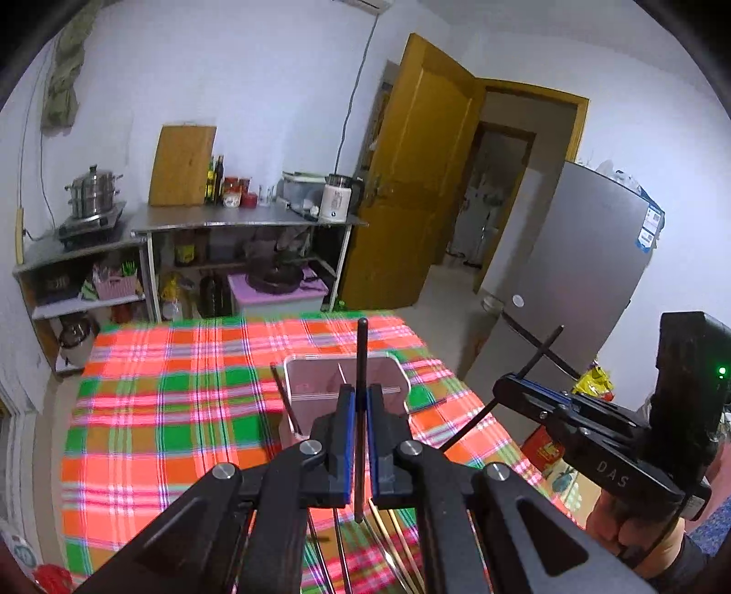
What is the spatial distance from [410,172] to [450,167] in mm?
403

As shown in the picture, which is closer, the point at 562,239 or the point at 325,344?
the point at 325,344

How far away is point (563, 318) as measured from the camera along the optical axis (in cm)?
94.6

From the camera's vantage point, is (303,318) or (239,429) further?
(303,318)

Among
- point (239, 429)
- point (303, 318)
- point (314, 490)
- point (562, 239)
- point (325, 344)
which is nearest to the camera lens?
point (314, 490)

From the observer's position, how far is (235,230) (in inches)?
55.49

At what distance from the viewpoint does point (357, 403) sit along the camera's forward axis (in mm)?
114

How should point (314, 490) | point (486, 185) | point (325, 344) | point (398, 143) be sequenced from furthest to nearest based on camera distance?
point (486, 185) → point (398, 143) → point (325, 344) → point (314, 490)

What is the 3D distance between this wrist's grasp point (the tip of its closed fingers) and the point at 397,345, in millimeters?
510

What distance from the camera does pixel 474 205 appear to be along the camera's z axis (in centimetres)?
348.7

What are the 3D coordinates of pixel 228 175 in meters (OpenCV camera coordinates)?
(-0.752, -0.808, 1.291)

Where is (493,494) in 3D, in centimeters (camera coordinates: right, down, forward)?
(3.3, 4.4, 5.5)

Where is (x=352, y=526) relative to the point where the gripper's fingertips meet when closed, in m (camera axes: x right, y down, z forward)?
(-0.012, 0.230, 0.158)

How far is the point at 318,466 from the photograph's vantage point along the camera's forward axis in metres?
0.075

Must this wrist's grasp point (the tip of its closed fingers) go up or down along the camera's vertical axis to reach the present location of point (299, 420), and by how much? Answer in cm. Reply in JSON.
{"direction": "down", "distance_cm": 8.4}

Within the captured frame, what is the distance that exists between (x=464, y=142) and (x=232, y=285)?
1832 mm

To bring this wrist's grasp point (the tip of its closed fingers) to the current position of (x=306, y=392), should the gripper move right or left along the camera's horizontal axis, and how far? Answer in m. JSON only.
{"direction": "left", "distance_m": 0.074}

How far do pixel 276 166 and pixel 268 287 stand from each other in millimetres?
736

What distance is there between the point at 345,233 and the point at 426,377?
1106 mm

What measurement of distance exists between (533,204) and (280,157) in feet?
8.035

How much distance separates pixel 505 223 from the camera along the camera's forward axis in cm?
266.7

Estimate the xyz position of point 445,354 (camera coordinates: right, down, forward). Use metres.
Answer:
(0.586, 0.246, 1.924)

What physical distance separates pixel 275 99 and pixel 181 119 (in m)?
0.540

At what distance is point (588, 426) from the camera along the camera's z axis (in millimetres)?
106

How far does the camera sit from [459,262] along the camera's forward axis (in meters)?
3.846

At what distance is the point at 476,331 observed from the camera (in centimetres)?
231.8

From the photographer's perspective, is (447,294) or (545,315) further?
(447,294)
